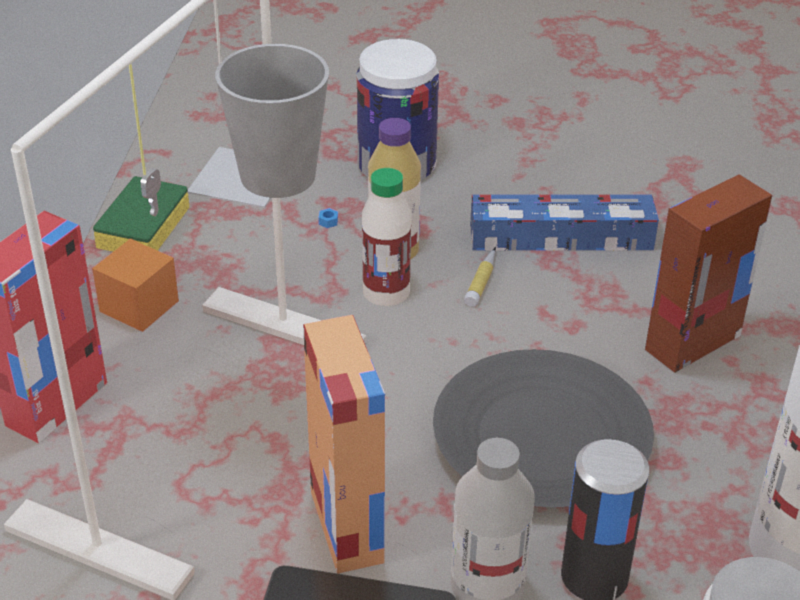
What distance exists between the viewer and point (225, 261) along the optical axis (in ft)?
4.534

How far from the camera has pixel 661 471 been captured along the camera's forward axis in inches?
46.08

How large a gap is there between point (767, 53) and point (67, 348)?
97.7 centimetres

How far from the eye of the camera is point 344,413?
3.186 ft

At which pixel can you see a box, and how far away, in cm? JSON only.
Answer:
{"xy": [706, 271], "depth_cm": 119.8}

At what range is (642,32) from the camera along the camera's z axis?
1745 millimetres

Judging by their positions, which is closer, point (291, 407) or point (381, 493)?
point (381, 493)

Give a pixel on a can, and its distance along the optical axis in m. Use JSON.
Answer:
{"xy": [603, 519], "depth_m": 0.997}

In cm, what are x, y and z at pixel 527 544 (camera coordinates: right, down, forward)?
(9.5, 18.3, 102.8)

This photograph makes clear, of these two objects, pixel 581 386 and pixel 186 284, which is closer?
pixel 581 386

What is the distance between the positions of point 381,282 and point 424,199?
0.183 metres

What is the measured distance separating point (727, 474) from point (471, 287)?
0.311m

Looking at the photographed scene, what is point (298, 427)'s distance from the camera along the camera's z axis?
1206 mm

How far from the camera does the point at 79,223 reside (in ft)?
9.122

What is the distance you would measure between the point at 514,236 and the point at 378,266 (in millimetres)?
164

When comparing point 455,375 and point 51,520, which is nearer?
point 51,520

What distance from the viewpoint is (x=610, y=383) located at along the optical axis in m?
1.231

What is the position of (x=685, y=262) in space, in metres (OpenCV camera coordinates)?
(0.247, -0.032, 1.190)

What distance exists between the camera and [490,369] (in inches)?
49.00
